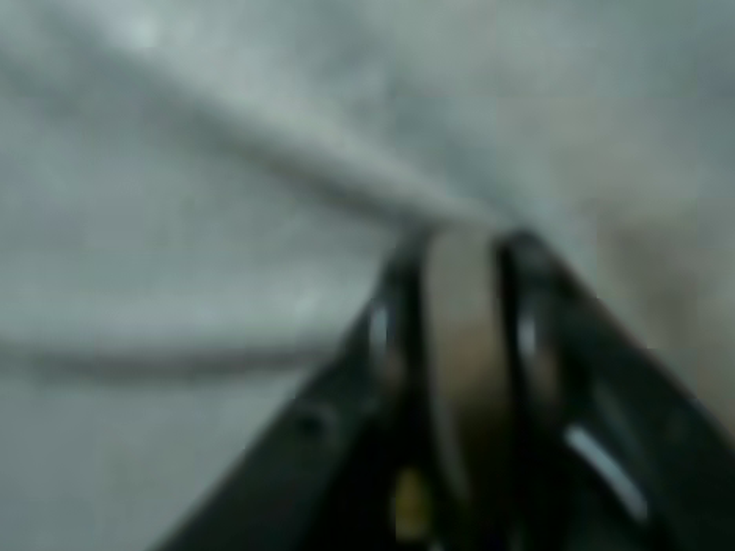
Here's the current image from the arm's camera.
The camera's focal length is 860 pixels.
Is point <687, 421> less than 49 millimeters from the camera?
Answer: No
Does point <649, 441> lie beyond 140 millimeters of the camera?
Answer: No
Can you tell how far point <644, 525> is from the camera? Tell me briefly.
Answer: About 70 millimeters.
